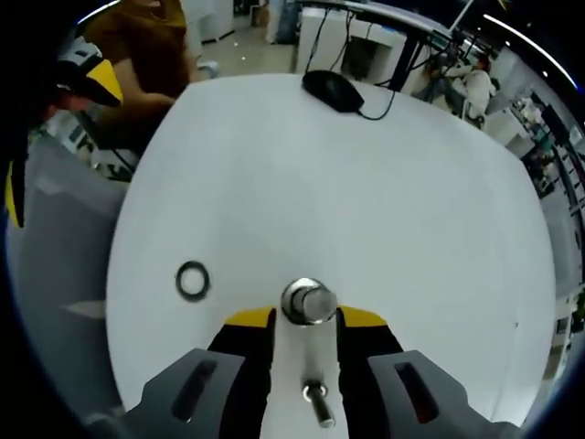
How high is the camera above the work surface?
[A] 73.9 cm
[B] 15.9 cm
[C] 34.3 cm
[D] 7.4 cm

B

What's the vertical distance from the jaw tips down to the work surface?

2.0 cm

